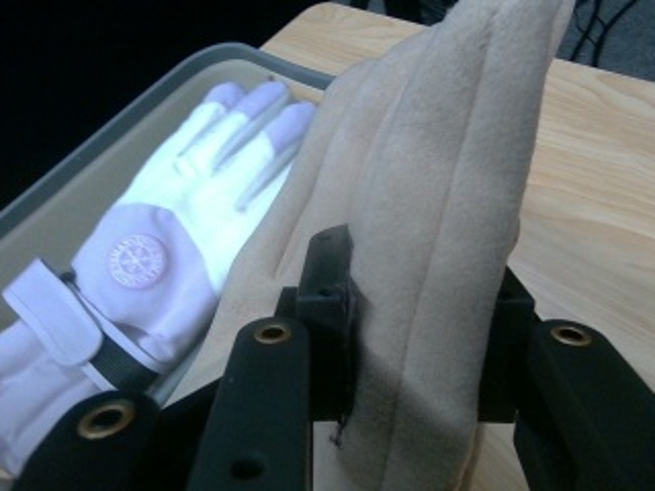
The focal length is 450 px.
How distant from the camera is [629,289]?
231 millimetres

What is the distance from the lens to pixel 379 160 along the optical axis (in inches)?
3.06

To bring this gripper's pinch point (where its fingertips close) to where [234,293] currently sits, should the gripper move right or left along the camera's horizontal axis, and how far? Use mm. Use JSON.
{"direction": "left", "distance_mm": 43}

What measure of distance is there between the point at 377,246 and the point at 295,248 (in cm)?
5.5

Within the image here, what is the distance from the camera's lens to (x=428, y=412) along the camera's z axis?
0.075m

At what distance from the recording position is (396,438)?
3.11 inches

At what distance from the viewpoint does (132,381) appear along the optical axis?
22.4cm

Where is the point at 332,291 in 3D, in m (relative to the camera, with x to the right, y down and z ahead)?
(0.001, 0.008, 0.078)

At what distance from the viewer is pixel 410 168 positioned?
7.2 centimetres

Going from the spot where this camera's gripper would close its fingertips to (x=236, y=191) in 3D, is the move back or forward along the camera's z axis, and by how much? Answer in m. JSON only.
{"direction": "forward", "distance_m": 0.138}

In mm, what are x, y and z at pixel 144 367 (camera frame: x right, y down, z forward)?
(-91, 61, 226)

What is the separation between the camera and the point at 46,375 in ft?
0.763

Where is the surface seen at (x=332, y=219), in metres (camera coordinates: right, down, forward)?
(0.001, -0.007, 0.114)

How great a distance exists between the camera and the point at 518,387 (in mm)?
75

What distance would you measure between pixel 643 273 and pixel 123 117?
33.9 cm

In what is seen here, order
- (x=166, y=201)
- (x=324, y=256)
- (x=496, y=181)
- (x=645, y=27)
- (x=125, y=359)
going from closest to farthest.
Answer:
(x=496, y=181), (x=324, y=256), (x=125, y=359), (x=166, y=201), (x=645, y=27)

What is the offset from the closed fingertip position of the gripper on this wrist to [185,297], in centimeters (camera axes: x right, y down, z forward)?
(-9.0, 2.1, 12.7)

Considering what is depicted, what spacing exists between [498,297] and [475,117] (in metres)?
0.031

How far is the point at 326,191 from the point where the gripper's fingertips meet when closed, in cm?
2.8

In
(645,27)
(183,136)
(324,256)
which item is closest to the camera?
(324,256)

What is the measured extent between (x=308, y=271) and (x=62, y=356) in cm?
20.0

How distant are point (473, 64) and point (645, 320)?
221 millimetres

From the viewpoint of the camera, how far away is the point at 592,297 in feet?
0.770

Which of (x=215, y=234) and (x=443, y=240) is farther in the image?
(x=215, y=234)

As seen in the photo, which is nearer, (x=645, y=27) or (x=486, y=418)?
(x=486, y=418)

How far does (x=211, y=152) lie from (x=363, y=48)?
0.229m

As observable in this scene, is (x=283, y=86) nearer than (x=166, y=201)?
No
